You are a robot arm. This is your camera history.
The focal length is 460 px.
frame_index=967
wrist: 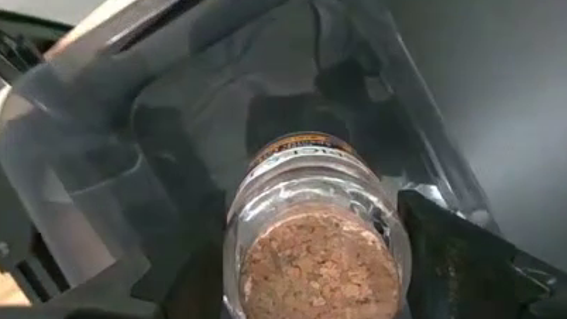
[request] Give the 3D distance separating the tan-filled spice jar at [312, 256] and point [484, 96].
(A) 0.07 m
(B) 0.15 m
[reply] (B) 0.15 m
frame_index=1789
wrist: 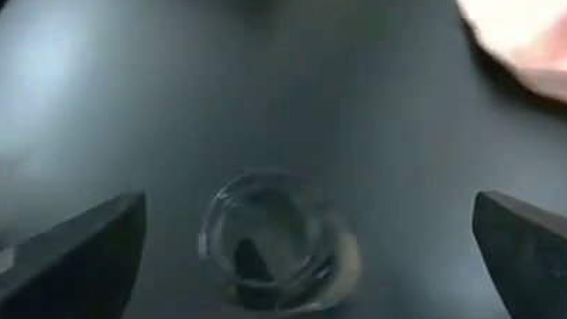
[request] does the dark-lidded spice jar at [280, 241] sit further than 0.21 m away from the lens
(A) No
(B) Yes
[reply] (A) No
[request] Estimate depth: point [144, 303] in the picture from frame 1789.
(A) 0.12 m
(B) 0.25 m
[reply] (B) 0.25 m
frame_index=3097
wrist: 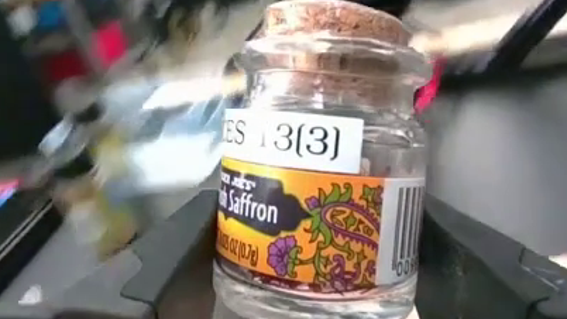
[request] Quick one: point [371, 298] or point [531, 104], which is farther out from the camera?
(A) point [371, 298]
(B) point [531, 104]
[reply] (B) point [531, 104]
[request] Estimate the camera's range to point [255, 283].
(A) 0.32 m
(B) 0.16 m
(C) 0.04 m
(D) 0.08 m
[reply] (D) 0.08 m
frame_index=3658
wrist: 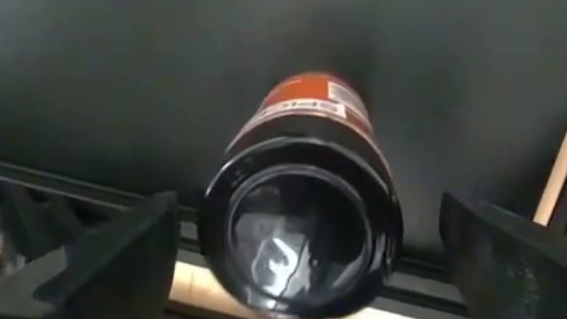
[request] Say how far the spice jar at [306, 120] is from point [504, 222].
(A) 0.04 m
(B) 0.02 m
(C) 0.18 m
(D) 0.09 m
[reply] (A) 0.04 m
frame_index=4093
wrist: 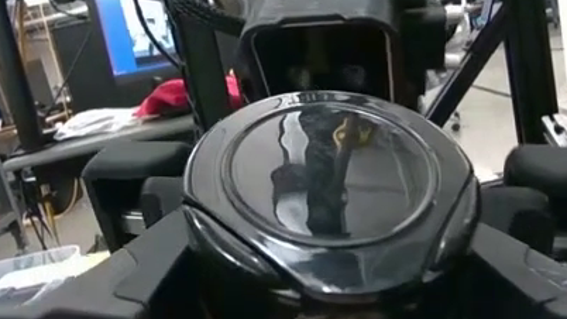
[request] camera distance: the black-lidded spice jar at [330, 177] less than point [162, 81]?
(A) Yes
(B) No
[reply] (A) Yes
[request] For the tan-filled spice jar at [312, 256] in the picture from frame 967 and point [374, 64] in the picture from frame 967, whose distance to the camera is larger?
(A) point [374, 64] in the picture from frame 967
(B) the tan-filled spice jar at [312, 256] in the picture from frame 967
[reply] (A) point [374, 64] in the picture from frame 967
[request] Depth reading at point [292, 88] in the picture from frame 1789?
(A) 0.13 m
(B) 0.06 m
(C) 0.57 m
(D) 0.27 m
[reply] (D) 0.27 m
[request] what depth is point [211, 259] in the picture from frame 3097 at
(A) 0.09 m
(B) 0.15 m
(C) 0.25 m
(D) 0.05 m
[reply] (A) 0.09 m
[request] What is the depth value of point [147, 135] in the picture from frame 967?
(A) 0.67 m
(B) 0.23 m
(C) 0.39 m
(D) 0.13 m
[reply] (B) 0.23 m
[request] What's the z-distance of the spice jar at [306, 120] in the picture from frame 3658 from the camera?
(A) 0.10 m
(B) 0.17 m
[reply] (A) 0.10 m
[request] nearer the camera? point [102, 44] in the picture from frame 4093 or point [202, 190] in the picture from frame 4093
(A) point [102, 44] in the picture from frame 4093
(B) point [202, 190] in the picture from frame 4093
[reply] (B) point [202, 190] in the picture from frame 4093
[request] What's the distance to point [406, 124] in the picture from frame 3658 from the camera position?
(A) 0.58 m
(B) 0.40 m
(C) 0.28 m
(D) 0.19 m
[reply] (D) 0.19 m
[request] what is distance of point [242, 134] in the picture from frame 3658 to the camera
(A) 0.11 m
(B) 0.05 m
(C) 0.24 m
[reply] (A) 0.11 m
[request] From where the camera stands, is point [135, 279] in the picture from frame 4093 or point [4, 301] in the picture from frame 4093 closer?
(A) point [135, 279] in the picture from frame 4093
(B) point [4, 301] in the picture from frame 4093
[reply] (A) point [135, 279] in the picture from frame 4093
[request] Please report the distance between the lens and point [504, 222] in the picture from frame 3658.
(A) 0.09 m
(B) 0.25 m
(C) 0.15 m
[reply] (A) 0.09 m
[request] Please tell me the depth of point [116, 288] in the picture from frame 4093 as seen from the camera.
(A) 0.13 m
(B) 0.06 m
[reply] (B) 0.06 m
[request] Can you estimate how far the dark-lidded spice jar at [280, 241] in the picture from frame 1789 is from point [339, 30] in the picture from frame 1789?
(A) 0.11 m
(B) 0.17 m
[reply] (B) 0.17 m
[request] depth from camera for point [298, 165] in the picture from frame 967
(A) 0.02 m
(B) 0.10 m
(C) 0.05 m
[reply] (B) 0.10 m
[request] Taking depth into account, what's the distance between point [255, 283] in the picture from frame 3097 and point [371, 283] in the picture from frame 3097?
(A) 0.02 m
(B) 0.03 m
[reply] (A) 0.02 m
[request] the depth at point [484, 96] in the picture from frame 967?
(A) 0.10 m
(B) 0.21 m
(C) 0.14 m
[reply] (B) 0.21 m
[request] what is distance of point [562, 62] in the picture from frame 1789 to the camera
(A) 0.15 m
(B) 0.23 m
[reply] (B) 0.23 m
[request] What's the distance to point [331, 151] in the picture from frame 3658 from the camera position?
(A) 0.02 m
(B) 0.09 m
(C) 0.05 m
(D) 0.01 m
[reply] (B) 0.09 m
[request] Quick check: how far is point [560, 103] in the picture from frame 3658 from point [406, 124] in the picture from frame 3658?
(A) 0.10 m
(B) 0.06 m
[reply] (B) 0.06 m
